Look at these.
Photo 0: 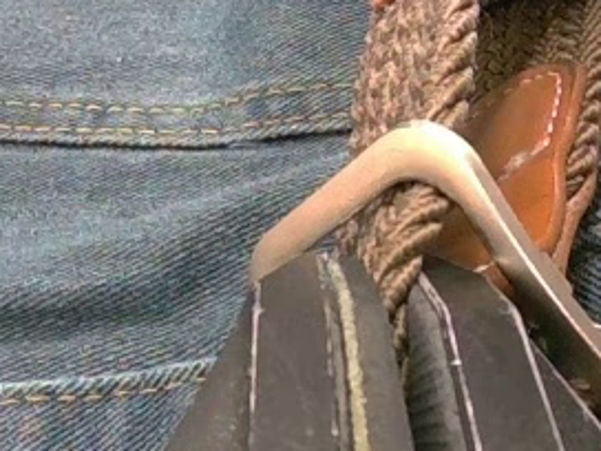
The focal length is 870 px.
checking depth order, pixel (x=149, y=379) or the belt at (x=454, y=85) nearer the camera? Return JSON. {"value": "belt at (x=454, y=85)"}
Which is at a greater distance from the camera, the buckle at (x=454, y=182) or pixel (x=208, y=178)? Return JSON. {"value": "pixel (x=208, y=178)"}
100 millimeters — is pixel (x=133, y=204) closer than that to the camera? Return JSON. {"value": false}
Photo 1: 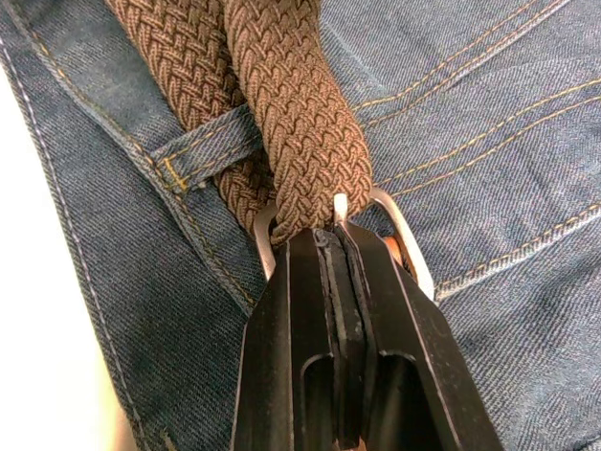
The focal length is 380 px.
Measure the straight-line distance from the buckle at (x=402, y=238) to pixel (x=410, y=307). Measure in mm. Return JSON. {"value_mm": 43}
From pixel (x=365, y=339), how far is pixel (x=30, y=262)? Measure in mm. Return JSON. {"value_mm": 107}
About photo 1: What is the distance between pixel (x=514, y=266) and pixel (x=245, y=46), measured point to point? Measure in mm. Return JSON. {"value_mm": 101}
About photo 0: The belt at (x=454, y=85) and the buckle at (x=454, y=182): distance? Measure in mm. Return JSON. {"value_mm": 16}
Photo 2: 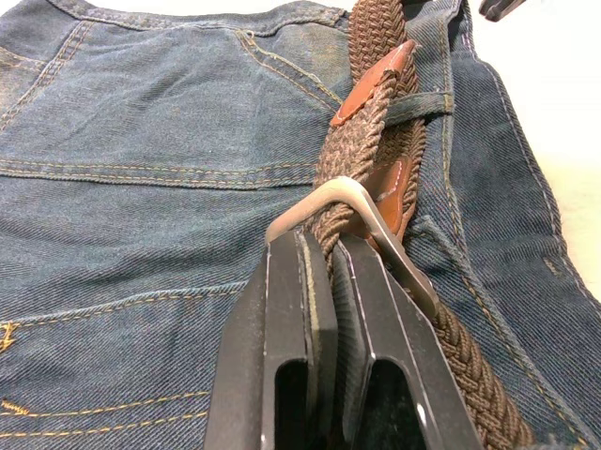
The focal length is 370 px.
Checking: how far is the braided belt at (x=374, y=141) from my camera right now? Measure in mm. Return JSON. {"value_mm": 103}
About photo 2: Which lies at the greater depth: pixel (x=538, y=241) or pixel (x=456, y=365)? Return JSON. {"value": "pixel (x=538, y=241)"}
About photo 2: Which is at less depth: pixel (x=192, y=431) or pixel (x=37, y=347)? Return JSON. {"value": "pixel (x=192, y=431)"}
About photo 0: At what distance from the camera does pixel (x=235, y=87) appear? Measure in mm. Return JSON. {"value_mm": 186}
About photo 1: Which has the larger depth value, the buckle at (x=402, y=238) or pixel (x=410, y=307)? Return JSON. {"value": "buckle at (x=402, y=238)"}
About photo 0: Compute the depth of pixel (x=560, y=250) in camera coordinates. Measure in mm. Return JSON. {"value_mm": 117}
